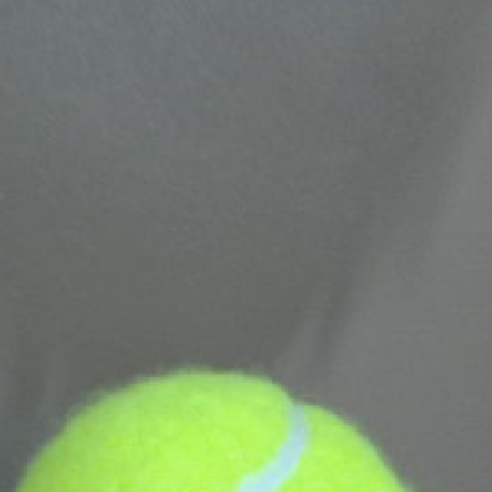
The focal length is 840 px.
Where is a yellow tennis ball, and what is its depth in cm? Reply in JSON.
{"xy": [205, 467], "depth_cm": 11.0}
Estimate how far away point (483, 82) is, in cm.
20.3
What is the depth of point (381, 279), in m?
0.199
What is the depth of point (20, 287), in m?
0.182
